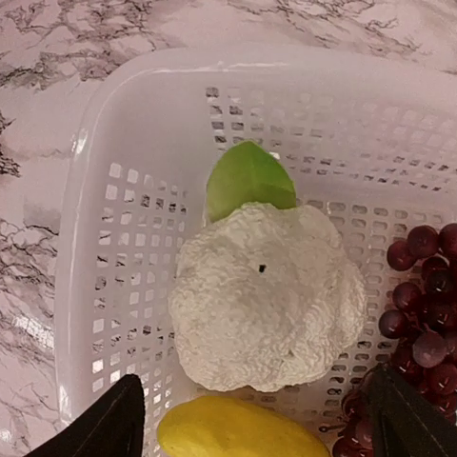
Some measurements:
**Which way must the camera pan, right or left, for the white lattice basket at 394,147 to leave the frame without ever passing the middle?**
Left.

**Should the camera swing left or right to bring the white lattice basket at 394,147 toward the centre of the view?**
Right.

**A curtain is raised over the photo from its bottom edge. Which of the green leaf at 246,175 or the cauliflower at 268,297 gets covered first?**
The cauliflower.

